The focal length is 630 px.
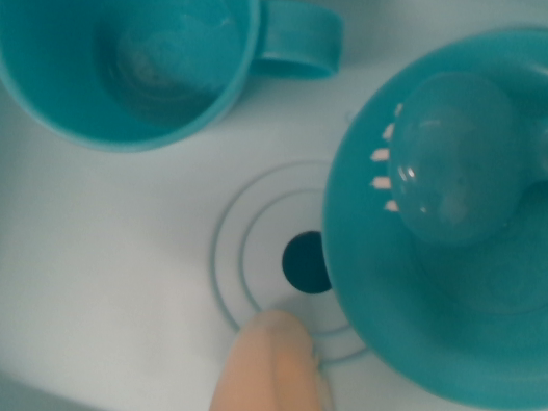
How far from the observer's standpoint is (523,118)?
15.3 centimetres

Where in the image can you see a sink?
[85, 312]

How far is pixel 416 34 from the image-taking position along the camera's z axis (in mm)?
174

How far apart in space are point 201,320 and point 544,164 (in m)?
0.10

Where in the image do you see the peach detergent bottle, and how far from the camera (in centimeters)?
(269, 395), 13.0 centimeters

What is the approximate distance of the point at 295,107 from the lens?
0.18m

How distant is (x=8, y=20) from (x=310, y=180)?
0.277 feet

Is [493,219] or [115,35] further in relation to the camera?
[115,35]

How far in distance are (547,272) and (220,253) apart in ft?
0.29

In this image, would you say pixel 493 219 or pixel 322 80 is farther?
pixel 322 80

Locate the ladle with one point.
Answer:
(454, 156)

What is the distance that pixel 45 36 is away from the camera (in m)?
0.16

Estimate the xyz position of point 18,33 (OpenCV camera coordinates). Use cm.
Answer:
(-5.8, -3.9, 14.8)

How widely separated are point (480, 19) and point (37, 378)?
160mm

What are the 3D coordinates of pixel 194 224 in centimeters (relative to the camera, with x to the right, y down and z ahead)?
(-2.3, 0.5, 18.3)

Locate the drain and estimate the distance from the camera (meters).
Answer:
(307,262), 0.183 meters

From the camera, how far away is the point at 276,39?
139 millimetres

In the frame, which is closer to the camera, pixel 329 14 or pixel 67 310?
pixel 329 14

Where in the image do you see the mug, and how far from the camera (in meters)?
[127, 47], 0.179 meters

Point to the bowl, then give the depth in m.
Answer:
(480,312), 0.169 m

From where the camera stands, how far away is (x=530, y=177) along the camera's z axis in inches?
6.01

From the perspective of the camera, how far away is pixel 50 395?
0.612 ft

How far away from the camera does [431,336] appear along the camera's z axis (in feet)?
0.55
